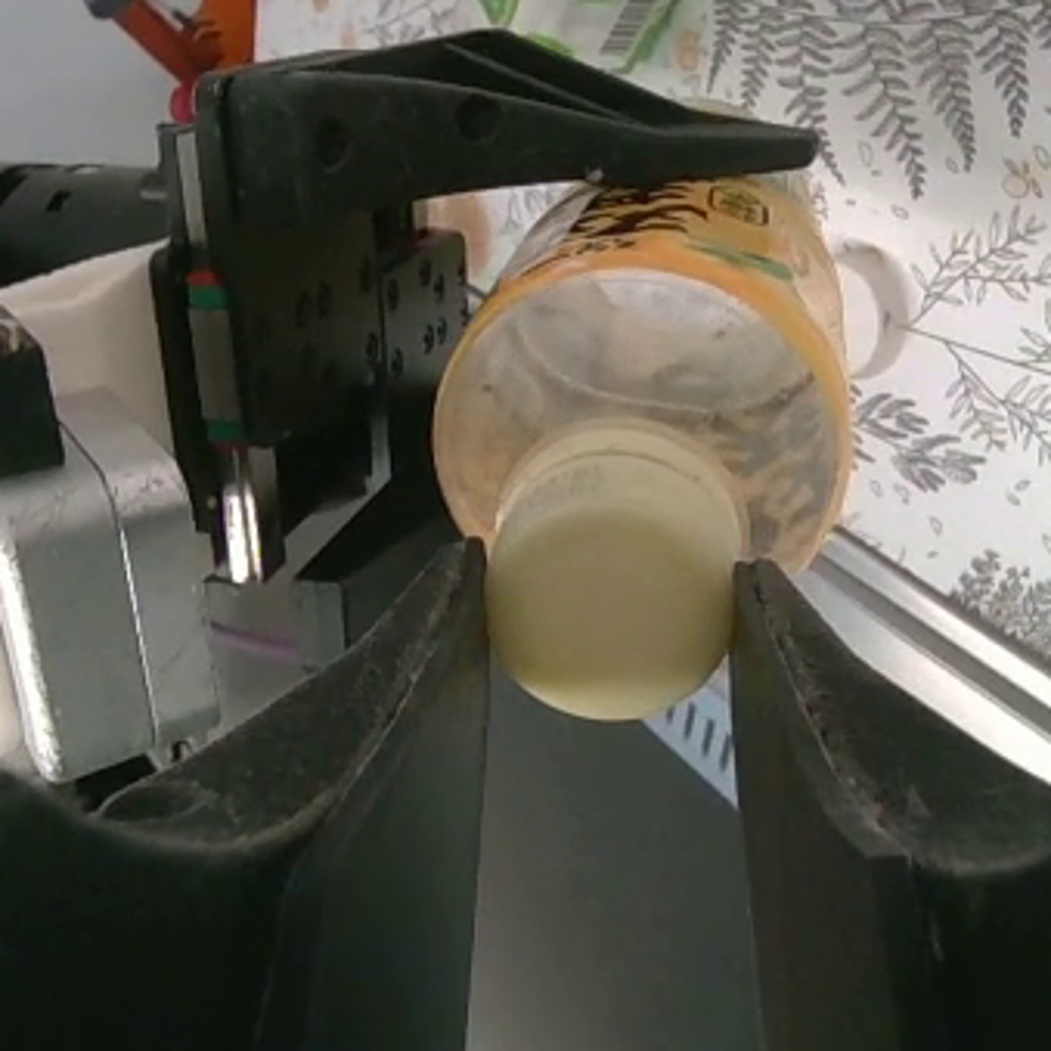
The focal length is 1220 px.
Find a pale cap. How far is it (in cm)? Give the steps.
Position in the image: (609, 584)
Opposite edges: (616, 423), (616, 720)
Span in pixels = 720 − 423 = 297 px
True span ≈ 3.7 cm
Distance = focal length × true span ÷ span in pixels = 1220 × 3.7 ÷ 297 = 15.2 cm
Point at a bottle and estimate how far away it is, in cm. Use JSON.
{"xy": [640, 345], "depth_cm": 17.5}
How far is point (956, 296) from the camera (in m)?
0.362
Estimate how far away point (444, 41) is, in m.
0.247
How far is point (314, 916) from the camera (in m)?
0.067
